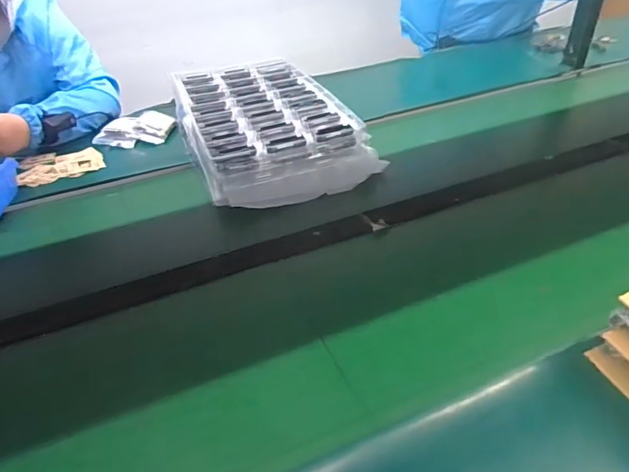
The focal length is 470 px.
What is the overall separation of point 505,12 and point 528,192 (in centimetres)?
80.9

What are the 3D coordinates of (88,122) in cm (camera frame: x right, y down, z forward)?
(-49.4, -24.9, 103.5)

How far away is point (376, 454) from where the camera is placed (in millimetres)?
428

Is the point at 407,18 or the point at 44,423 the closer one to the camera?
the point at 44,423

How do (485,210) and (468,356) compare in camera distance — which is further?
(485,210)

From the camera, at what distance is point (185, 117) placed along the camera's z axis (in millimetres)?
940

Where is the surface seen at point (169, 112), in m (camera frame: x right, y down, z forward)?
(-0.318, -0.271, 1.040)

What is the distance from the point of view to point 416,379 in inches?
21.69

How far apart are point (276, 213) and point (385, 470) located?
475mm

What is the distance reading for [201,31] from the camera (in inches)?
89.75

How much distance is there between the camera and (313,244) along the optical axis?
28.74 inches

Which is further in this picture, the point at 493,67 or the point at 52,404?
the point at 493,67

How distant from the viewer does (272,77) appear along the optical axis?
3.552 feet

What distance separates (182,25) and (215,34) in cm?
17.1

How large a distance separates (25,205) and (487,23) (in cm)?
136.7

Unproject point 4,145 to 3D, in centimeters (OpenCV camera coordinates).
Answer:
(-61.0, -17.8, 93.1)

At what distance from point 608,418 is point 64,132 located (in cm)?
104.6

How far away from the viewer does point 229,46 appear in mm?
2391

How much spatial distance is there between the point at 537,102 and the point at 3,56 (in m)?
1.28

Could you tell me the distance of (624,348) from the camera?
18.77 inches

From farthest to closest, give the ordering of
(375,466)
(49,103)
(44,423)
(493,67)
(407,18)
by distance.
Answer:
1. (407,18)
2. (493,67)
3. (49,103)
4. (44,423)
5. (375,466)

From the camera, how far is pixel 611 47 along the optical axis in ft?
4.32

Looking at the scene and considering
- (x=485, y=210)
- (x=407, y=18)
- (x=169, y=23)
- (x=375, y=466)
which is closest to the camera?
(x=375, y=466)
